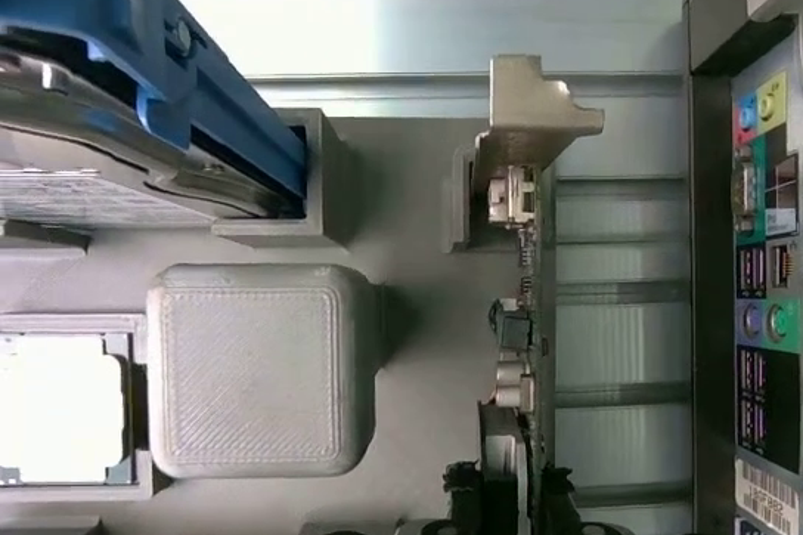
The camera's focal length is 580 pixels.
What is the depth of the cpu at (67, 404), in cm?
20.0
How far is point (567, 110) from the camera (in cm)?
9.8
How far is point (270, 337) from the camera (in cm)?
7.5
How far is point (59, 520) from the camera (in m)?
0.21
